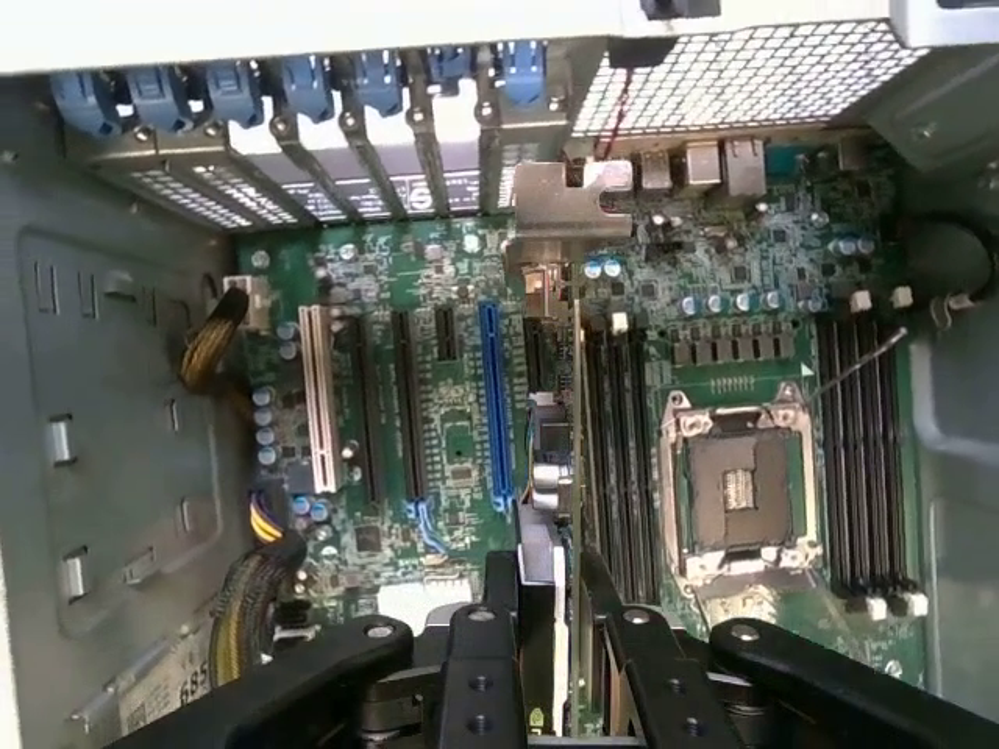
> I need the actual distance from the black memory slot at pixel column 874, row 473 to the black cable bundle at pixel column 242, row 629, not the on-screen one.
roughly 29.1 cm
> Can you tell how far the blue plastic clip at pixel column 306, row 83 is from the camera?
roughly 16.7 cm
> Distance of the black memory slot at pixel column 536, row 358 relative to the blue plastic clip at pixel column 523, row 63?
roughly 14.2 cm
